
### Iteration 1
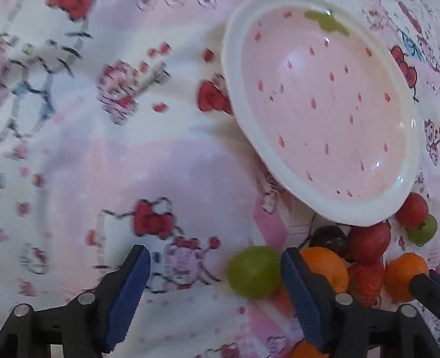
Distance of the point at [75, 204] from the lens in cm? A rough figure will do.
~11 cm

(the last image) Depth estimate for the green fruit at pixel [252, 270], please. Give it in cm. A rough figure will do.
~12 cm

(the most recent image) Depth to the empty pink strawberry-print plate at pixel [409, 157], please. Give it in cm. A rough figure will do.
~17 cm


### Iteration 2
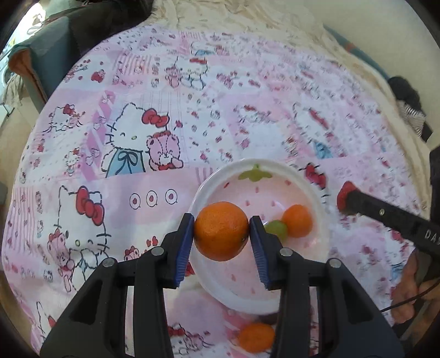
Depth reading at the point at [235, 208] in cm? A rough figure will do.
~11 cm

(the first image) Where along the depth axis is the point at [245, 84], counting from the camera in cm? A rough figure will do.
~15 cm

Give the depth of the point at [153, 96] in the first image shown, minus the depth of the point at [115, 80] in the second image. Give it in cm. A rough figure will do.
-9 cm

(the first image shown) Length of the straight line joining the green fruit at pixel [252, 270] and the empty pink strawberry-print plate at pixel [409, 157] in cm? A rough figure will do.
~18 cm

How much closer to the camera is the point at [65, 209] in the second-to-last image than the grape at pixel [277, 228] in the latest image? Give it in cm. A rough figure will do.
8 cm

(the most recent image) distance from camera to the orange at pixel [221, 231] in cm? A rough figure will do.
~10 cm

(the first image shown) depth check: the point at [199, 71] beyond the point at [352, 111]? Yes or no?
No

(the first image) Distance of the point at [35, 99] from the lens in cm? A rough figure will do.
~12 cm

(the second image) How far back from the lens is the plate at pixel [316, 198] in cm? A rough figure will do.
~22 cm

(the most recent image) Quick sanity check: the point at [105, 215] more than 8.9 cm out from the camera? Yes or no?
Yes

